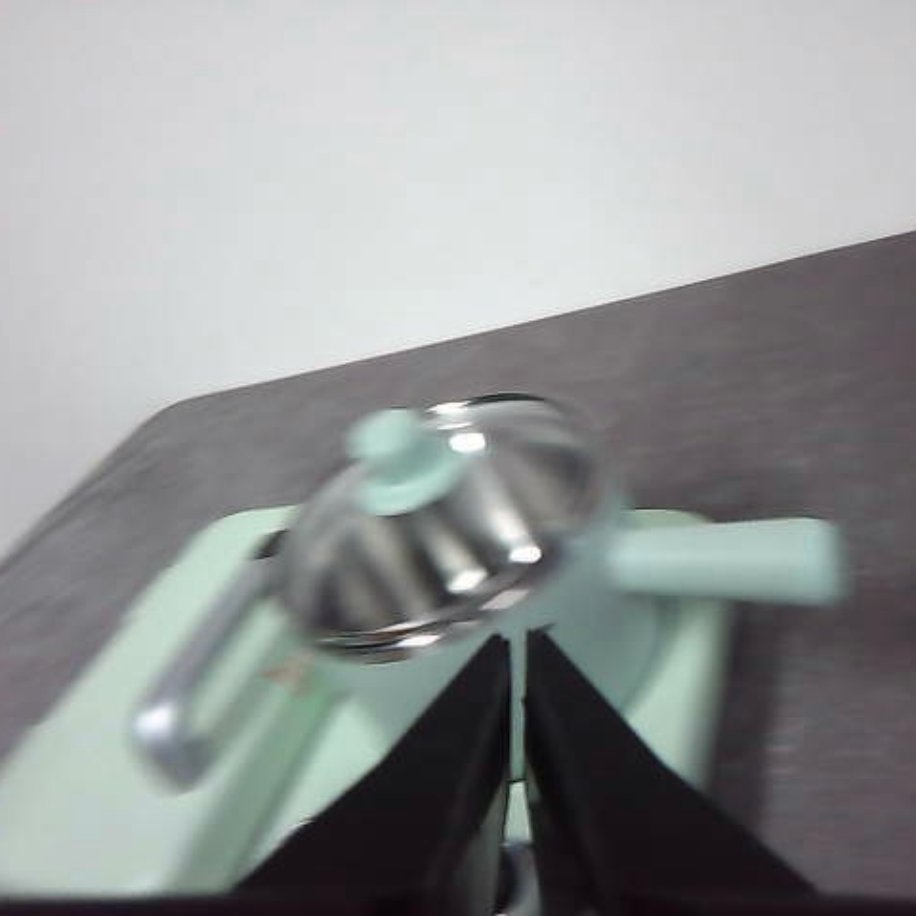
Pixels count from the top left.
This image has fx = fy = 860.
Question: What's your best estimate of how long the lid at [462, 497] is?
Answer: 0.15 m

